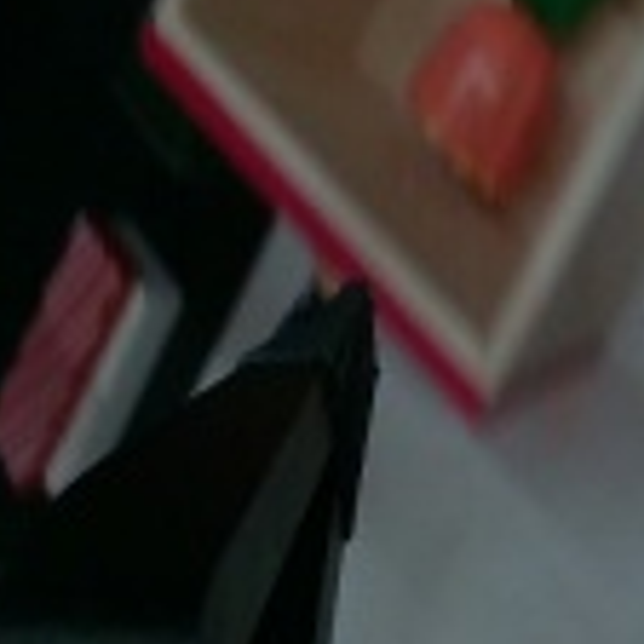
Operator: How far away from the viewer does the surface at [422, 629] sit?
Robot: Around 29.0 centimetres
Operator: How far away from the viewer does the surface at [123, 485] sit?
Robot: Around 9.2 centimetres
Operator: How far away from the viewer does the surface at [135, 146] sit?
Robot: Around 34.6 centimetres
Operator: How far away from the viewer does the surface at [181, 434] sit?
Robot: Around 10.1 centimetres
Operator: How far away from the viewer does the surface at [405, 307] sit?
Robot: Around 18.5 centimetres
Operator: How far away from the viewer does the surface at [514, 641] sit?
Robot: Around 27.3 centimetres
